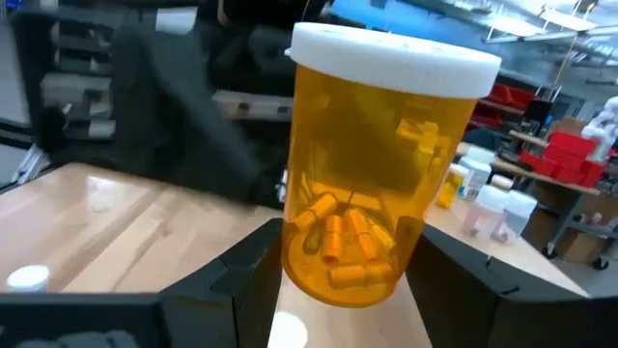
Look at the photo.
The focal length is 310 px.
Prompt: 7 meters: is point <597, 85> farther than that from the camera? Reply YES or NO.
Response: NO

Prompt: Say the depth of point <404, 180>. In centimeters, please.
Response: roughly 7.0 centimeters

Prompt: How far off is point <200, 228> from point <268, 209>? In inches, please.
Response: roughly 6.0 inches

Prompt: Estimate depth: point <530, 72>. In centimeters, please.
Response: roughly 424.4 centimeters

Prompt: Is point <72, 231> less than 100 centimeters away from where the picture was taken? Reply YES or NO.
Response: YES

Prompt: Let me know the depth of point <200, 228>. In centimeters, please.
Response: roughly 49.6 centimeters

